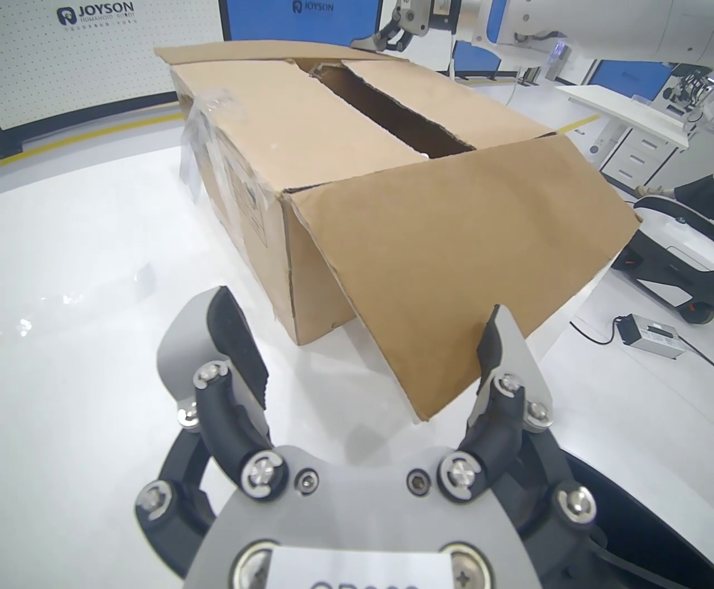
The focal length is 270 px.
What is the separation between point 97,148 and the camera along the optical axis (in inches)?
57.31

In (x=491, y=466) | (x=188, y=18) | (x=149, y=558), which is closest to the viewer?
(x=491, y=466)

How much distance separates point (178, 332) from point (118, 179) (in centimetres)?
44.8

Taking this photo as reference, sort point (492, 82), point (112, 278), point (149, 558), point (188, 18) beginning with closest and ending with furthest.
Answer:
point (149, 558)
point (112, 278)
point (188, 18)
point (492, 82)

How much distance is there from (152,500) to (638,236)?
1.90 metres

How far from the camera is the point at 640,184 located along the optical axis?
6.765ft

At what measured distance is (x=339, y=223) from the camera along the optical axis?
0.435ft

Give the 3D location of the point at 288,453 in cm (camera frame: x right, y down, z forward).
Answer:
(-1.8, 3.8, 6.1)

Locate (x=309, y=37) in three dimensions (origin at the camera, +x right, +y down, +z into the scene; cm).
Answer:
(-46.2, -214.1, 210.4)

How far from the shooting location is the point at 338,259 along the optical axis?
4.97 inches

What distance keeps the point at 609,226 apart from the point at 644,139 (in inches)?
114.70

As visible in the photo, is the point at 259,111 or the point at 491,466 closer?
the point at 491,466

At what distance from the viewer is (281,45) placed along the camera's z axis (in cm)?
29.3

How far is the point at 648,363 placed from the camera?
1036 mm

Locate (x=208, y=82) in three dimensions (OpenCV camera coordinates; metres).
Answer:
(-0.129, -0.174, 0.207)

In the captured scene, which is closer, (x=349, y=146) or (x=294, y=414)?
(x=349, y=146)

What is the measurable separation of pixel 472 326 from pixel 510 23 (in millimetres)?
385

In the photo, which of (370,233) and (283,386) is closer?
(370,233)

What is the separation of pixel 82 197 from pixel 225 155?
0.32 metres

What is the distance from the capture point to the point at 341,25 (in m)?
2.19

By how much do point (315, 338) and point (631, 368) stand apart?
139.7 centimetres

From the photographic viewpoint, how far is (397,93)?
0.28 meters

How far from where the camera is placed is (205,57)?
0.787 ft
